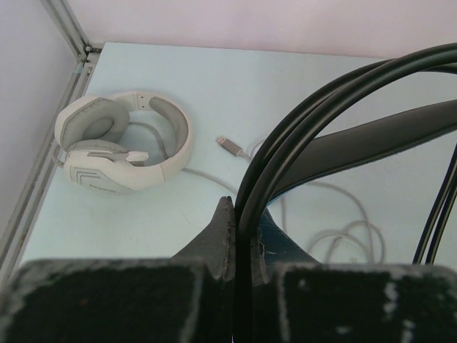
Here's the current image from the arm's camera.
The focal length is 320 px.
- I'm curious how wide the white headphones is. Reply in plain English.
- It measures about 19.7 cm.
